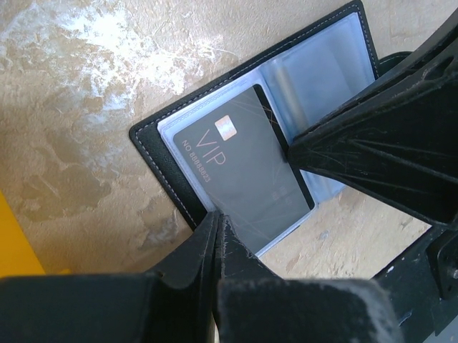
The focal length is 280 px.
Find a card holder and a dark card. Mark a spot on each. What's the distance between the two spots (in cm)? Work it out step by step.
Card holder: at (323, 64), depth ~ 17.0 cm
Dark card: at (232, 149), depth ~ 15.7 cm
Gap in the image plane ~ 7.7 cm
Depth gap = 17.0 - 15.7 = 1.3 cm
Distance = sqrt(gap in the image plane**2 + depth gap**2) = sqrt(7.7**2 + 1.3**2) = 7.8 cm
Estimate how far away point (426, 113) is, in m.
0.101
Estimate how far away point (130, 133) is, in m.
0.132
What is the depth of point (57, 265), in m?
0.132
